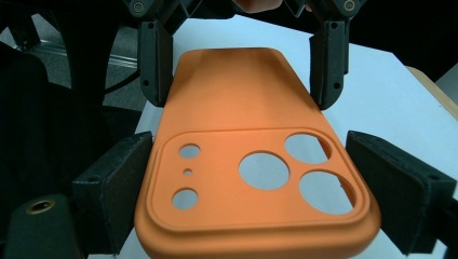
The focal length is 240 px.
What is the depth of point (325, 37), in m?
0.11
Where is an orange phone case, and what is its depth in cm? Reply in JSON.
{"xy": [241, 105], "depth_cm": 10.1}
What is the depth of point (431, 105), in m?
0.42
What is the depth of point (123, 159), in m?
0.07
